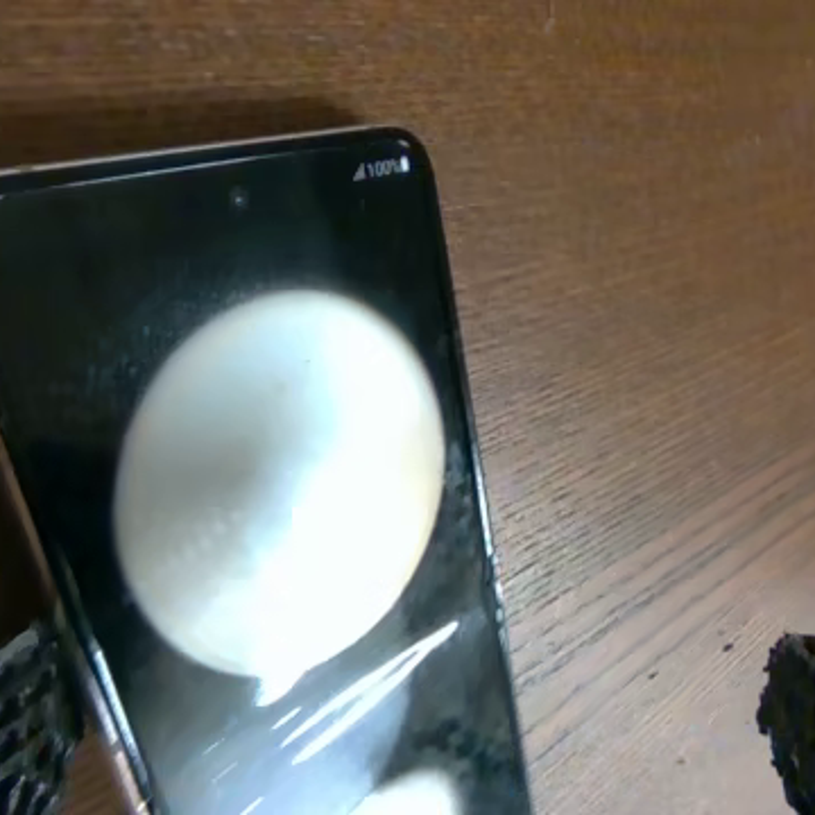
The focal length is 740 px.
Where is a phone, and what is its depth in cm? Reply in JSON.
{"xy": [98, 252], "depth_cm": 8.4}
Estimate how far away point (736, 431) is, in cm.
20.7
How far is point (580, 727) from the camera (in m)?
0.18
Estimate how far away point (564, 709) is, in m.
0.17
